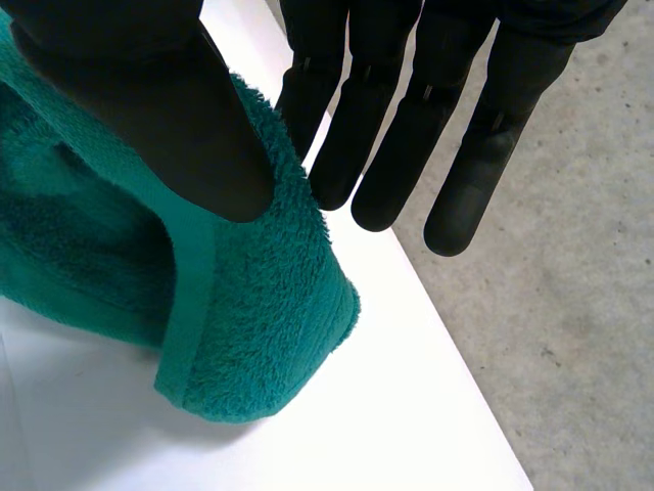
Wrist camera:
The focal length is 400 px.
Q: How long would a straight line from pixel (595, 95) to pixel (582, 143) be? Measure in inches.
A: Approximately 2.4 in
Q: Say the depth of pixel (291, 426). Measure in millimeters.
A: Approximately 250 mm
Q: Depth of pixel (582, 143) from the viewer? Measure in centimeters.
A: Approximately 51.7 cm
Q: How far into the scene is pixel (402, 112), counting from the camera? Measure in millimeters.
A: Approximately 133 mm
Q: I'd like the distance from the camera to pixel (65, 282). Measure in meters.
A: Approximately 0.167 m
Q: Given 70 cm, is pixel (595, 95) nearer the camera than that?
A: Yes
